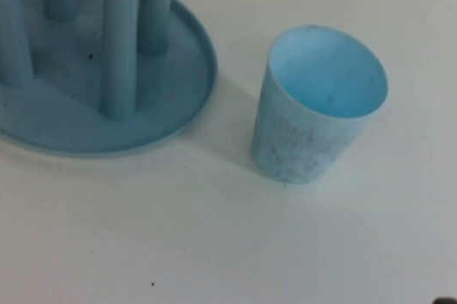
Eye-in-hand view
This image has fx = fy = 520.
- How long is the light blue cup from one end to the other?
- ~4.1 in
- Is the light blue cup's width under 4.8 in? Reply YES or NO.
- YES
